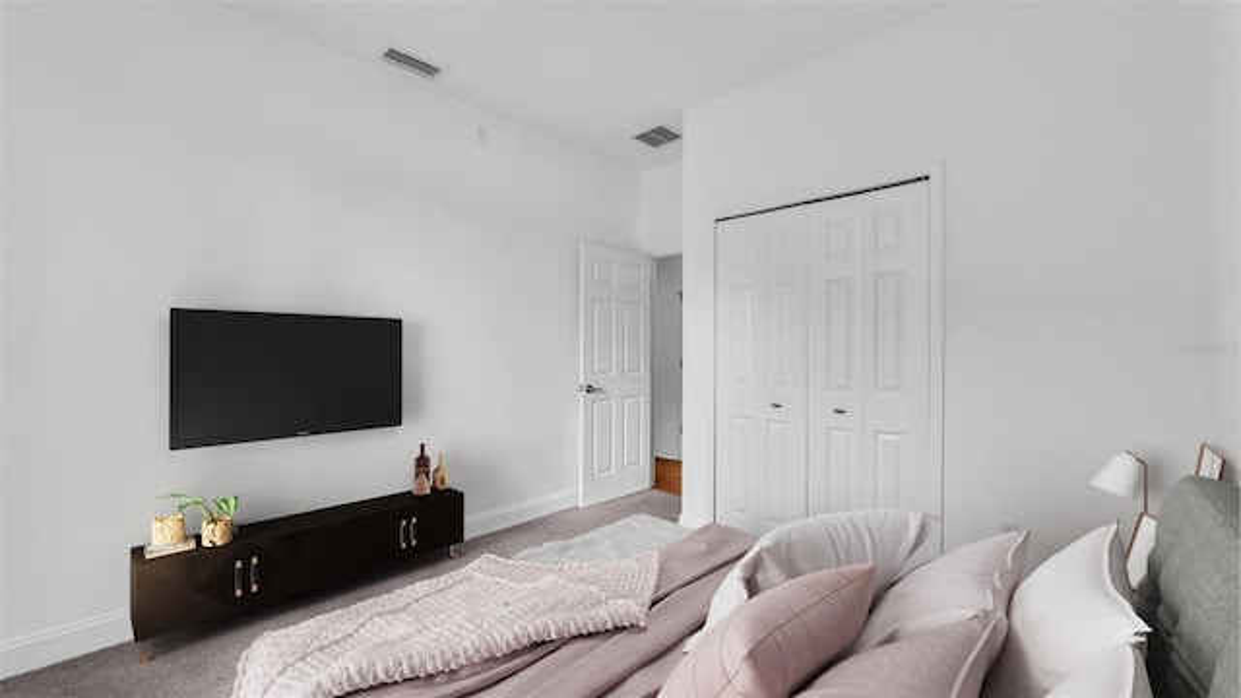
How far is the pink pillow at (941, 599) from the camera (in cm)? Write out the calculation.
Endpoints: (854, 653), (1027, 532)
Real size ≈ 45.0 cm
Size in pixels = √((1027 - 854)² + (653 - 532)²) = 211 px
Focal length ≈ 550 px
Distance from the camera = focal length · real size / size in pixels = 550 · 45.0 / 211 = 117.3 cm
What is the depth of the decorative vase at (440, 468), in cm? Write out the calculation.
Endpoints: (440, 451), (440, 490)
Real size ≈ 23.9 cm
Size in pixels = 490 - 451 = 39 px
Distance from the camera = focal length · real size / size in pixels = 550 · 23.9 / 39 = 337.1 cm
